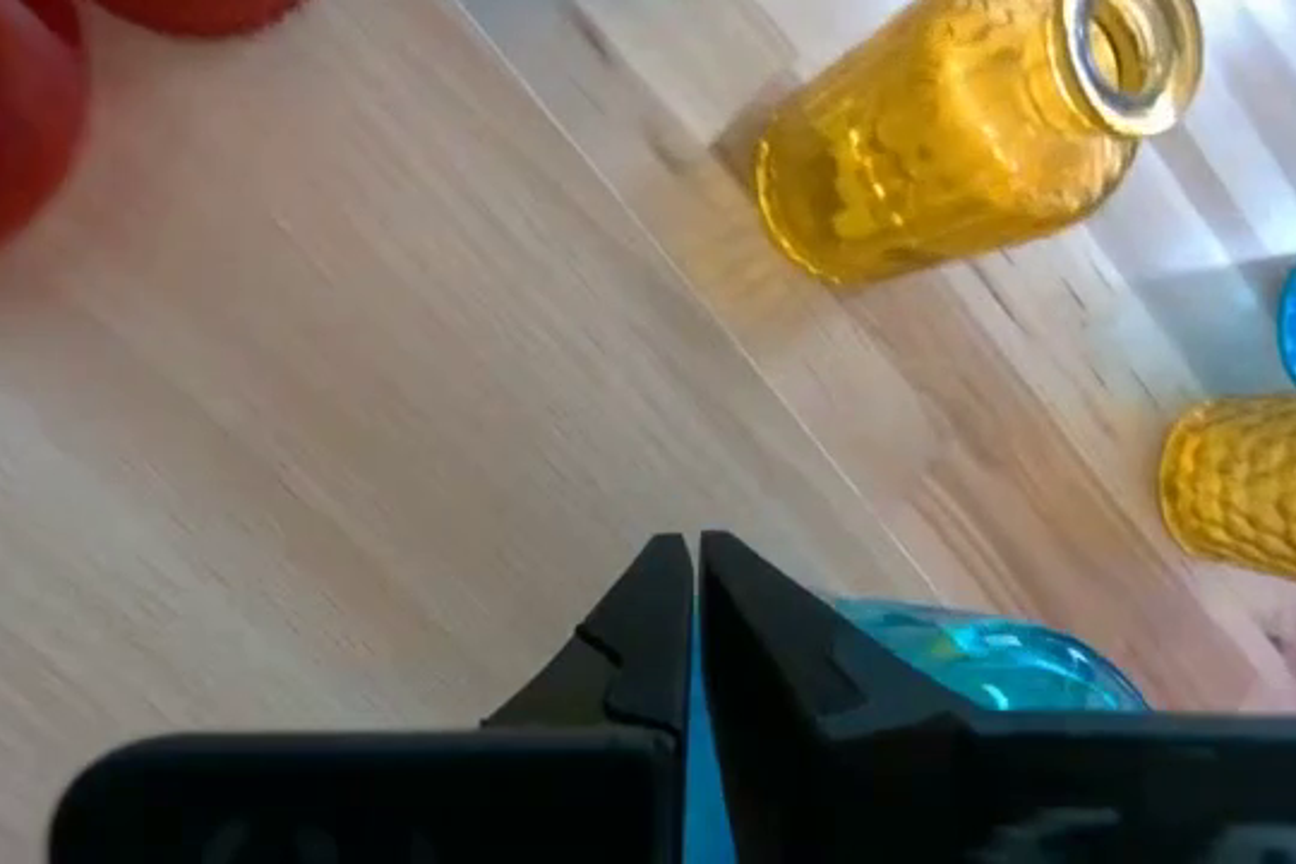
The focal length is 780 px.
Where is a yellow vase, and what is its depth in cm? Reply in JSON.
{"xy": [1268, 457], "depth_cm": 24.7}
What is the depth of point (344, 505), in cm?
15.1
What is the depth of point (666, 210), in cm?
21.8
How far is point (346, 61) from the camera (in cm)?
15.0
